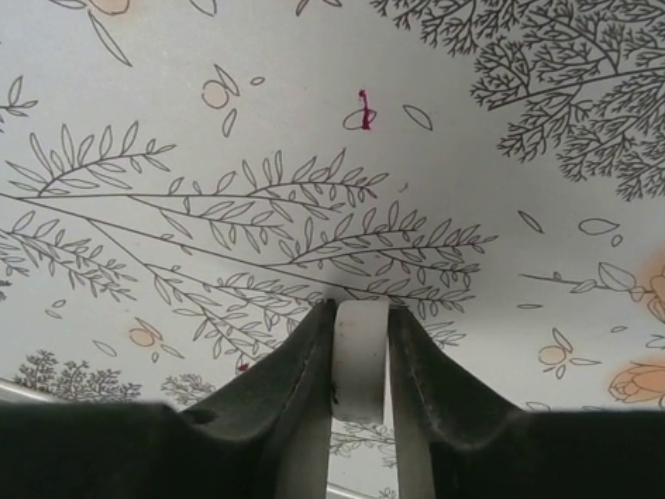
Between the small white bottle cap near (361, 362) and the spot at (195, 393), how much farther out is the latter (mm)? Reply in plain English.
About 45 mm.
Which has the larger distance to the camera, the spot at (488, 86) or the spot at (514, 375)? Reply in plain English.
The spot at (514, 375) is deeper.
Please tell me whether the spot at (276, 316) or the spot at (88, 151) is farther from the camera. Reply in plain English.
The spot at (276, 316) sits farther back.
